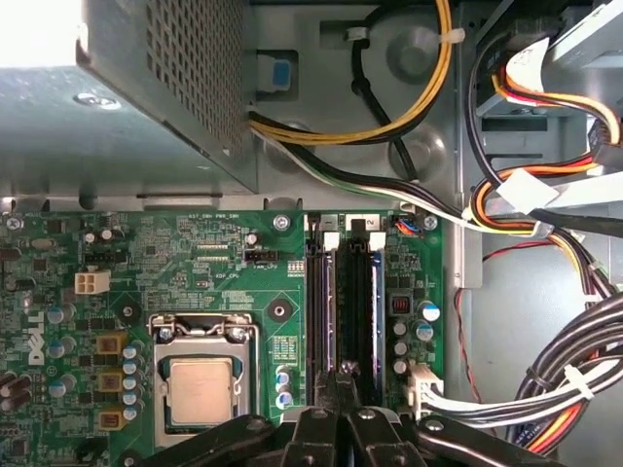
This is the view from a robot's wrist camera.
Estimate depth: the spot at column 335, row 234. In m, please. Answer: Its depth is about 0.169 meters.
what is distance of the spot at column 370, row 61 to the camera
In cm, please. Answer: Close to 19.8 centimeters.
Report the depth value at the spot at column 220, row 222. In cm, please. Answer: 19.0 centimeters.
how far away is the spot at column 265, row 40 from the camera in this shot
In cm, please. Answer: Looks like 19.9 centimeters.
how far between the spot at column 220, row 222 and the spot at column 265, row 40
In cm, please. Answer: Best guess: 9.8 centimeters.
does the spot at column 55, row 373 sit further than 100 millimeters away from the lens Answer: Yes
